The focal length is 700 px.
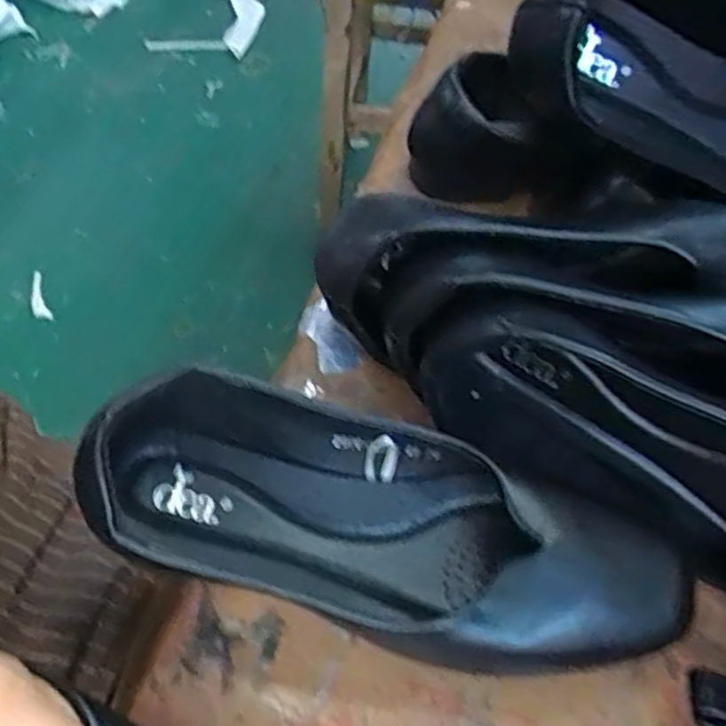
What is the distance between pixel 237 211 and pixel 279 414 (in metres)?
1.195

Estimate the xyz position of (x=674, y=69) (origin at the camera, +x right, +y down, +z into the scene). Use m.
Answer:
(0.147, -0.139, 0.332)

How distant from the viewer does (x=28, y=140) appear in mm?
1501

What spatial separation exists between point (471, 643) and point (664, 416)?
0.116m

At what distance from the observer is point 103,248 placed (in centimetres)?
133.5

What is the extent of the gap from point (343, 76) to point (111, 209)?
1.983 feet

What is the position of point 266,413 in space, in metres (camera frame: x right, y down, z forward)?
(-0.039, 0.020, 0.285)

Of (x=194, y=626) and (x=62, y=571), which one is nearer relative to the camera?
(x=194, y=626)

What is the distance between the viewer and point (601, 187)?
0.338 m

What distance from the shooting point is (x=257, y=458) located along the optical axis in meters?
0.293

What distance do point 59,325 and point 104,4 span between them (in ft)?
3.298

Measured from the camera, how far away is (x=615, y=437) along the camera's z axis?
0.294 m

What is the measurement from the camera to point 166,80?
1.624 meters

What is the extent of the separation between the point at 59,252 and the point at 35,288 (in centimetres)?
8.9

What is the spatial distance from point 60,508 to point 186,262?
1.028 m

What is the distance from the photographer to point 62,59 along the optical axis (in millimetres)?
1635

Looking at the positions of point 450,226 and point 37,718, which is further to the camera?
point 450,226

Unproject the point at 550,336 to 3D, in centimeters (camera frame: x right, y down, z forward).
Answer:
(6.5, -0.9, 24.5)

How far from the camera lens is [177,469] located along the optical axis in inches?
11.28

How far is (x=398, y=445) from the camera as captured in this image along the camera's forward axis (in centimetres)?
28.7

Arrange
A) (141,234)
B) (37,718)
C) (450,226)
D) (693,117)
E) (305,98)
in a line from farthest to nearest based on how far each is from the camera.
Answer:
(305,98), (141,234), (693,117), (450,226), (37,718)

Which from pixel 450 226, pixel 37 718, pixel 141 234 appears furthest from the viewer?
pixel 141 234

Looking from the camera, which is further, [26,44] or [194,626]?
[26,44]
